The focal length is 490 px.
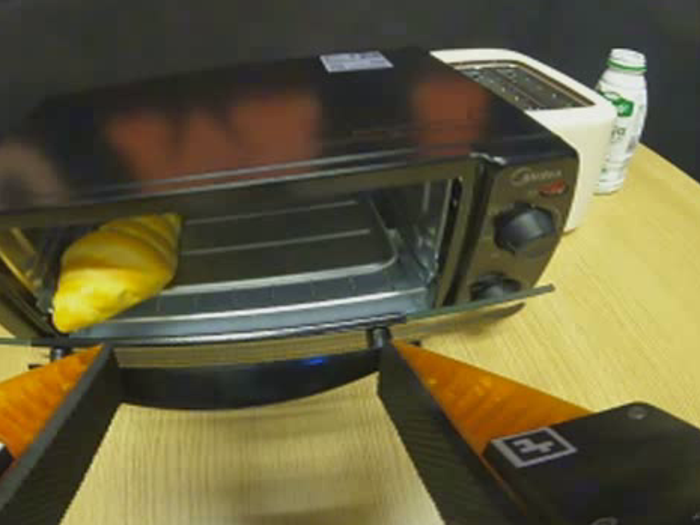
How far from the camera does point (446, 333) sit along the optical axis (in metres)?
0.386

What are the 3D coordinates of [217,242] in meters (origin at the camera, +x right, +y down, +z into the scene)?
(-0.105, -0.017, 0.383)

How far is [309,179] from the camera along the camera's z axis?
0.782 ft

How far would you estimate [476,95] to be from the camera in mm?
321

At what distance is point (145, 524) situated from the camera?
25.4cm

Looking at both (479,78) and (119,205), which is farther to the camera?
(479,78)

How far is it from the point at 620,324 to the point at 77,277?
430mm

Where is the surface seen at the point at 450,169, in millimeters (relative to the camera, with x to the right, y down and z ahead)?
(54, -54, 251)

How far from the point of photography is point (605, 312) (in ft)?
1.310

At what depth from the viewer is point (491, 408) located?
11.7 centimetres

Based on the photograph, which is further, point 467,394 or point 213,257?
point 213,257

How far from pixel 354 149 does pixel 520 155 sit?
0.090 meters

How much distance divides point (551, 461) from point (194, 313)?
277 mm

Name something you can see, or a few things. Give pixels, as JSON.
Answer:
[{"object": "pale wooden table", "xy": [675, 333]}, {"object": "wire rack", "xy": [298, 257]}]

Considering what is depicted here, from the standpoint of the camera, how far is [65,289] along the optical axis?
277 mm

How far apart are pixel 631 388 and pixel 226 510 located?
0.308 meters

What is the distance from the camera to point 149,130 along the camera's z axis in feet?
0.959

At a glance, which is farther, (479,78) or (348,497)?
(479,78)
